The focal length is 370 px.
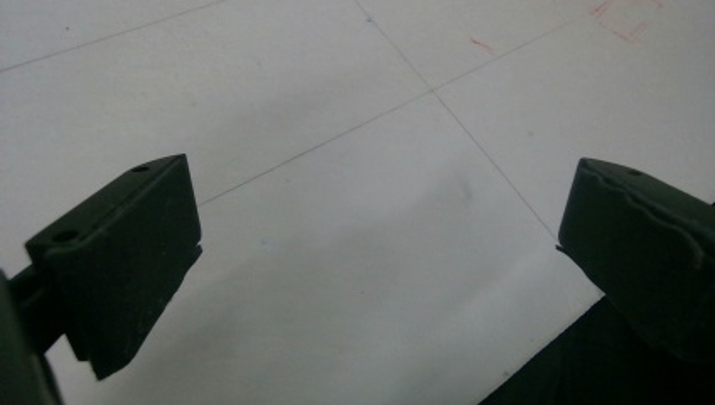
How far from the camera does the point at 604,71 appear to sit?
0.604ft

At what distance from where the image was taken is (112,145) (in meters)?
0.139

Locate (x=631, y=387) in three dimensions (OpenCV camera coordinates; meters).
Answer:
(0.094, 0.063, 0.124)

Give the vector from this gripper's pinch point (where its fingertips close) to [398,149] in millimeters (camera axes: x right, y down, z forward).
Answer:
(12, -18, 45)

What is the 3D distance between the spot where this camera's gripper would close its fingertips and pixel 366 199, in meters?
0.035

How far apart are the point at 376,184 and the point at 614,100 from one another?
129 mm

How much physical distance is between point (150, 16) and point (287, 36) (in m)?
0.062

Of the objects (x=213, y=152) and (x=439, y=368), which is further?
(x=213, y=152)

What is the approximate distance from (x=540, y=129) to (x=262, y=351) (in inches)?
5.82

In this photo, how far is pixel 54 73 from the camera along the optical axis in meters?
0.148

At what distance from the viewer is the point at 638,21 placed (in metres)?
0.201

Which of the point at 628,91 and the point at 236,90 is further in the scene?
the point at 628,91

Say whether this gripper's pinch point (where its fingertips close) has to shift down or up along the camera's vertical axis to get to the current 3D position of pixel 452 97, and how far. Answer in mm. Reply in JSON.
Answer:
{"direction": "up", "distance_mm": 44}

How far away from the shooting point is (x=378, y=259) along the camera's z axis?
134mm

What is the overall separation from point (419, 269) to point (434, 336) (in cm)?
2.4

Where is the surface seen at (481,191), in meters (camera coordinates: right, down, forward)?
(0.050, -0.005, 0.149)

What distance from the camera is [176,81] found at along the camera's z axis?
0.153 metres

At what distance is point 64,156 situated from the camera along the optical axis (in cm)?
13.5

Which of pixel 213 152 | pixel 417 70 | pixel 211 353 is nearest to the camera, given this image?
pixel 211 353

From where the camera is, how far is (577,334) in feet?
0.430

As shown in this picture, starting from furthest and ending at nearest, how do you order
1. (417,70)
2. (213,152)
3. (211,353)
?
(417,70) > (213,152) > (211,353)

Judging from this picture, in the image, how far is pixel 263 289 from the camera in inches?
4.91

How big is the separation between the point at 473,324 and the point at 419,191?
0.174 feet

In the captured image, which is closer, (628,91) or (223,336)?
(223,336)

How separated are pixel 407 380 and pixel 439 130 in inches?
3.92

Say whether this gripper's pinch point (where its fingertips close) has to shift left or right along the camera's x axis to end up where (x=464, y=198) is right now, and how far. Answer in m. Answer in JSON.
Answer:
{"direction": "right", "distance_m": 0.038}

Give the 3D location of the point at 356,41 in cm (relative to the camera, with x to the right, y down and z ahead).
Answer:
(-0.1, -7.7, 17.3)
